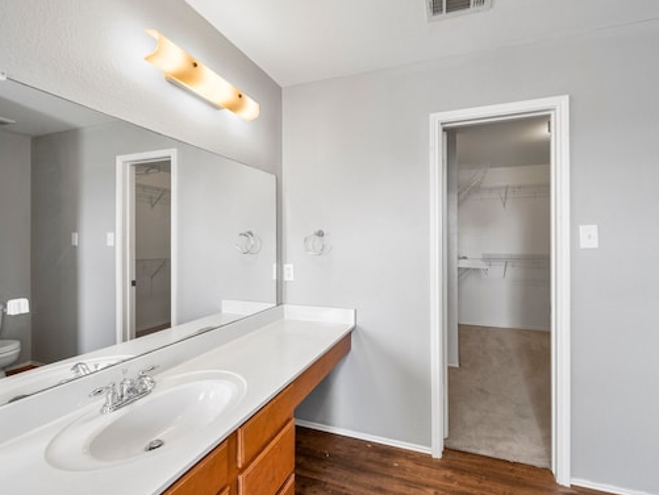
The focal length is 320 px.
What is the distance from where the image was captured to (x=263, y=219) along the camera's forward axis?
210 centimetres

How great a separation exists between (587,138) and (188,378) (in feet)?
7.24

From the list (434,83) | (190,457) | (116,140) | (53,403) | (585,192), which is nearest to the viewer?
(190,457)

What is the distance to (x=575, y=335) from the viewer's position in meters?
1.59

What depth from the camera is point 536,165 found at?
4.10 meters

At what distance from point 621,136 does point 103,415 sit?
249 centimetres

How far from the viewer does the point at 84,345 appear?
1.19 meters

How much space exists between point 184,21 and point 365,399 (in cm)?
228

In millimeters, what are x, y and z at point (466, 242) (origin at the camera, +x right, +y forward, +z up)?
(2063, 4573, 72)

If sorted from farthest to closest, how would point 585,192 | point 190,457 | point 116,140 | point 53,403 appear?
1. point 585,192
2. point 116,140
3. point 53,403
4. point 190,457

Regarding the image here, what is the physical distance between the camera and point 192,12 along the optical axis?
1.54 metres

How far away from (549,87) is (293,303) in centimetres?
200

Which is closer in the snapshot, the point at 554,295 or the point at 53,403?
the point at 53,403

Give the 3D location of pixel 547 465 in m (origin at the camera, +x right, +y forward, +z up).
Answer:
(1.27, 1.75, -1.25)

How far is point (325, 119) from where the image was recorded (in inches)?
83.9

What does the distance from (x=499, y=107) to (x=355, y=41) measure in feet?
2.87

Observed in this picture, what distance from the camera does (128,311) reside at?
135 cm

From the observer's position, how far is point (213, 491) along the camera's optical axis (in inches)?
36.4

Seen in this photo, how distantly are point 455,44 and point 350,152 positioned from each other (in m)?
0.83

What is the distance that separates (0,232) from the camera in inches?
39.3

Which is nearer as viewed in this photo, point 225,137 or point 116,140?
point 116,140

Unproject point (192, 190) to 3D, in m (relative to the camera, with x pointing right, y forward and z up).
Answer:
(-0.65, 1.60, 0.28)

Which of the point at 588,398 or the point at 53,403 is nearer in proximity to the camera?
the point at 53,403
